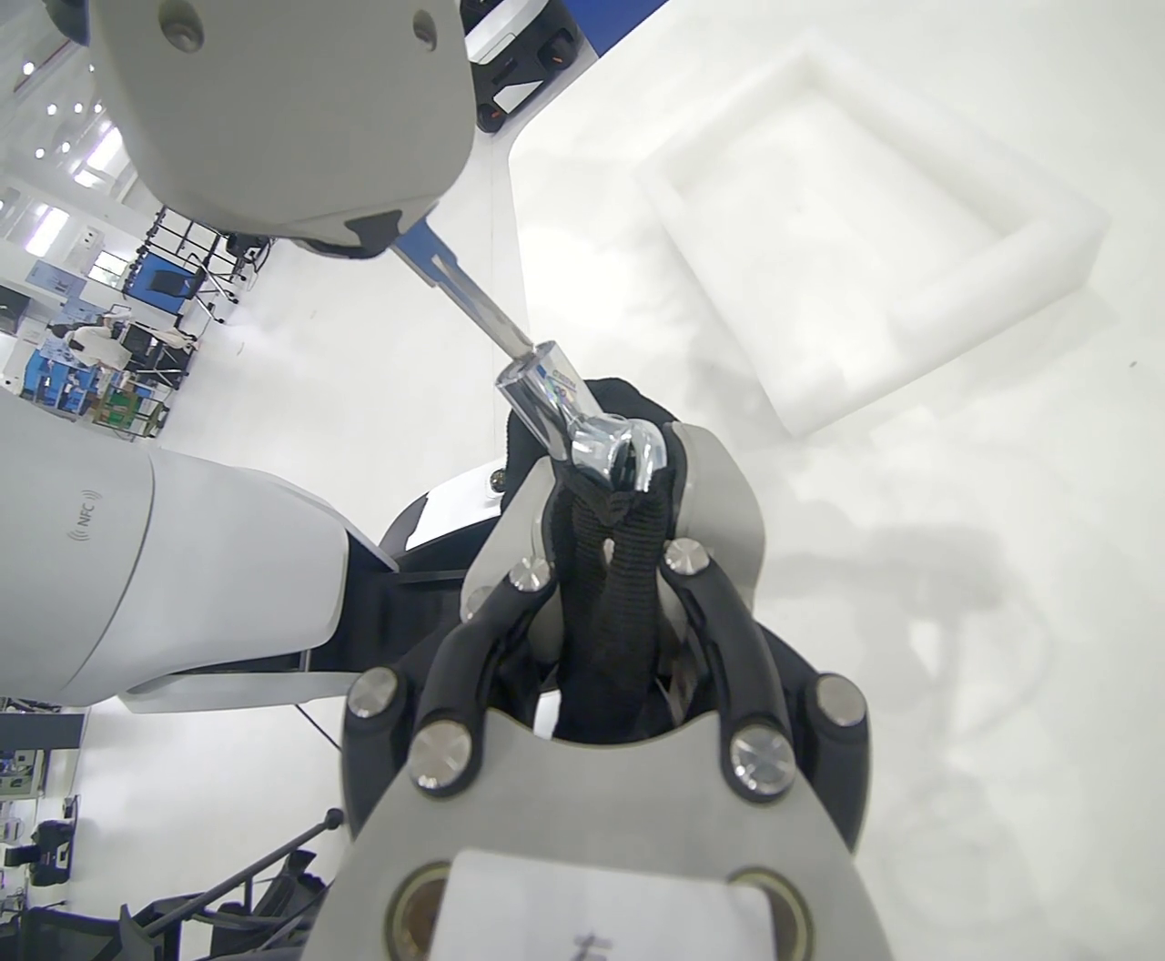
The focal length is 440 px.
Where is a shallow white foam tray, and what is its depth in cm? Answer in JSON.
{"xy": [874, 237], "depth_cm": 25.6}
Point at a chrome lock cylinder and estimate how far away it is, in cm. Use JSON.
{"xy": [547, 391], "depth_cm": 9.9}
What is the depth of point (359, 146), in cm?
7.1
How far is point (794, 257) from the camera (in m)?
0.280
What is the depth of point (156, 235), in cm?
401.3
